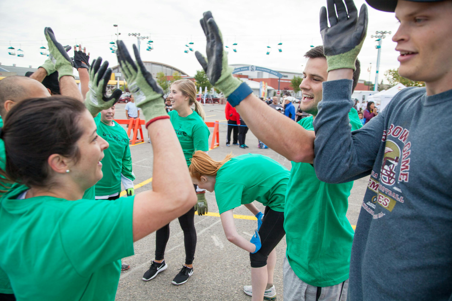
The estimated depth of the woman with ponytail at [189, 144] from the camera is 2.624 meters.
The scene depth at the green work glove at [216, 58] is 0.963 meters.
Measured in 3D, the distance from the green work glove at [216, 58] to the woman with ponytail at [189, 144] is 1.698 meters.
In this photo, of the surface at [158, 198] and the green t-shirt at [317, 222], the one closer to the camera is the surface at [158, 198].
The distance from the camera to the surface at [18, 172] comes out to 1.000 meters.
